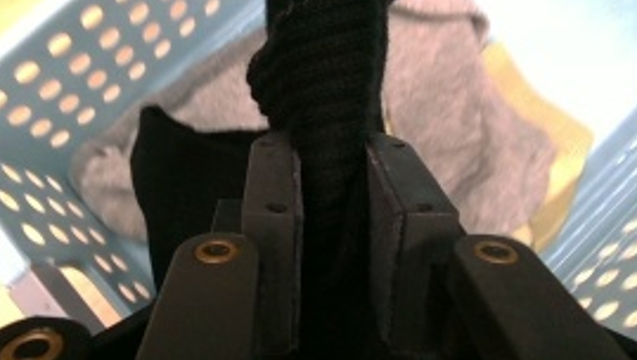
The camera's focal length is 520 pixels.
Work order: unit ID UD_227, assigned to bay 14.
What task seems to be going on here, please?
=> A gripper seems to be handling clothing such as socks at a laundry basket.
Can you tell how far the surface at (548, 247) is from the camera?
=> 232 mm
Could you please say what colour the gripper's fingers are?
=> The gripper's fingers are dark grey or black.
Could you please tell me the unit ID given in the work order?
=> UD_227
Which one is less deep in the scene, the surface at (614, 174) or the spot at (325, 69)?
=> the spot at (325, 69)
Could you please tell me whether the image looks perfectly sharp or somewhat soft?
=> Somewhat soft
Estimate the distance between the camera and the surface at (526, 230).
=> 221 mm
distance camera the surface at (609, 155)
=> 244 mm
